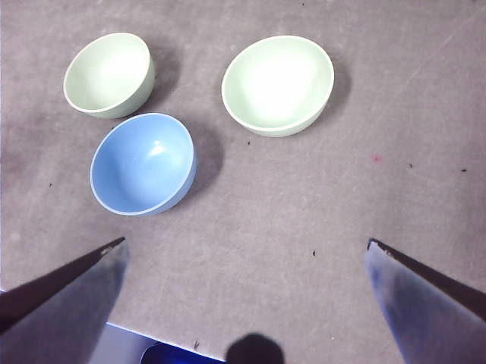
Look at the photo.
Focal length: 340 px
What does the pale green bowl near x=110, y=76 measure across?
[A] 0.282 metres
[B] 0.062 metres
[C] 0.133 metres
C
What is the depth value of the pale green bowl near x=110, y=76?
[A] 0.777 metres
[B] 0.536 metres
B
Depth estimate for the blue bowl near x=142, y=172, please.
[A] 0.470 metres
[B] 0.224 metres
A
